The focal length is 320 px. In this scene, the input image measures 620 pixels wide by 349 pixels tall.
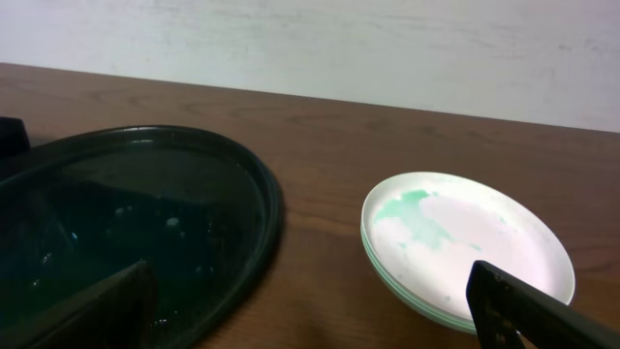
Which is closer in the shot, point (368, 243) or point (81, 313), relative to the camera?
point (81, 313)

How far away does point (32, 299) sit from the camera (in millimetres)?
252

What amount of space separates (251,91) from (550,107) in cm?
52.4

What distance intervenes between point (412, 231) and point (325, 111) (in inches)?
11.84

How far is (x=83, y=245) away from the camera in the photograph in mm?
297

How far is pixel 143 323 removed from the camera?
9.3 cm

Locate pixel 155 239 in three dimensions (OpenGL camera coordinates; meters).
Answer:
(-0.149, -0.066, -0.307)

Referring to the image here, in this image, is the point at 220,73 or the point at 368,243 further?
the point at 220,73

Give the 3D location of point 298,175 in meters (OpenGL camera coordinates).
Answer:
(-0.011, -0.004, -0.406)

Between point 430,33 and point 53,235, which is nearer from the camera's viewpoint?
point 53,235

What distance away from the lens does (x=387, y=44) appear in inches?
20.17

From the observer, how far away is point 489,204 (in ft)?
1.12

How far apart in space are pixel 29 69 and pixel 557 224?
39.04 inches

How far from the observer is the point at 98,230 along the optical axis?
313mm

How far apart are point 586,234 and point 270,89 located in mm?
510

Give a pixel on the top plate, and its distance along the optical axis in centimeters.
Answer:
[465,243], 31.4 centimeters

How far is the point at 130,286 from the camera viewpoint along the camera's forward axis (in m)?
0.09

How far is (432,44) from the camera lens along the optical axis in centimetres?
49.9

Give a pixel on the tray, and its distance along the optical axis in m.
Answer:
[137, 233], 0.313 m
